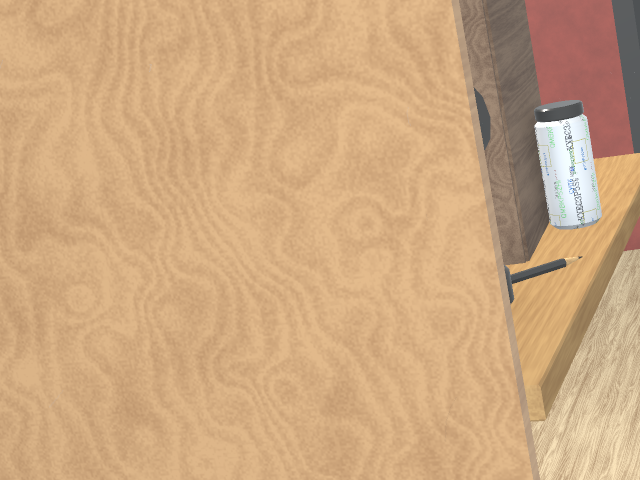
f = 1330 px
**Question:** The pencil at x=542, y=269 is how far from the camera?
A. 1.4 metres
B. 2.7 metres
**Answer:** A.

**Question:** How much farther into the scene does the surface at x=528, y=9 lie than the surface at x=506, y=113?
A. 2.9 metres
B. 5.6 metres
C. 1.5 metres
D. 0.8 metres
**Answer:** A.

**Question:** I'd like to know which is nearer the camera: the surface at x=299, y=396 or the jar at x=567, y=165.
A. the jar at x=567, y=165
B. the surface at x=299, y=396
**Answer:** B.

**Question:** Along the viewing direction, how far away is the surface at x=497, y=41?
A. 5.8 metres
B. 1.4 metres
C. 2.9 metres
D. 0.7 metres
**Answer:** B.

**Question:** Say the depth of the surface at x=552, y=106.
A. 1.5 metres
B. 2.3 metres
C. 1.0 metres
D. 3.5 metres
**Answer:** A.

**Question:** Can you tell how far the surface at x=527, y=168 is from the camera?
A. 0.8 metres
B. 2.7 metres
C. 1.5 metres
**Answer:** C.

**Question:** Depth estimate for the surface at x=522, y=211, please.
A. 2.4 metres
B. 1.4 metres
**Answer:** B.

